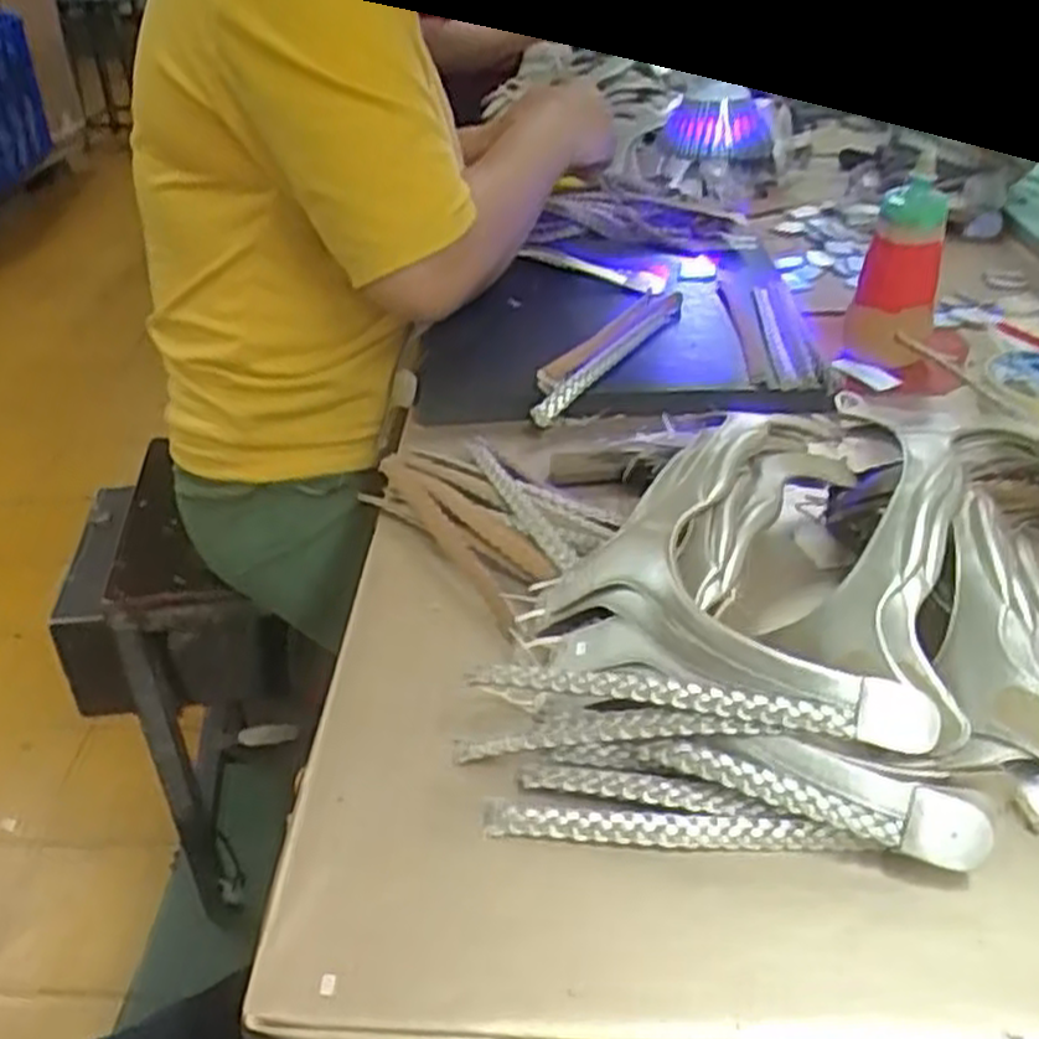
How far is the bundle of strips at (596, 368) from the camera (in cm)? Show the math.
Edge pixels: (531, 420), (681, 294)
Physical size ≈ 15.0 cm
Size in the image = √((681 − 531)² + (420 − 294)²) = 196 px
Focal length ≈ 960 px
Distance from the camera = focal length × physical size / size in the image = 960 × 15.0 / 196 = 73.5 cm
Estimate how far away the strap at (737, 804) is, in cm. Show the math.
Edge pixels: (494, 801), (992, 839)
Physical size ≈ 21.3 cm
Size in the image = √((992 − 494)² + (839 − 801)²) = 499 px
Distance from the camera = focal length × physical size / size in the image = 960 × 21.3 / 499 = 41.0 cm
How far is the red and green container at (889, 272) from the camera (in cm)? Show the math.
Edge pixels: (932, 150), (864, 356)
Physical size ≈ 16.6 cm
Size in the image = √((932 − 864)² + (356 − 150)²) = 217 px
Distance from the camera = focal length × physical size / size in the image = 960 × 16.6 / 217 = 73.4 cm
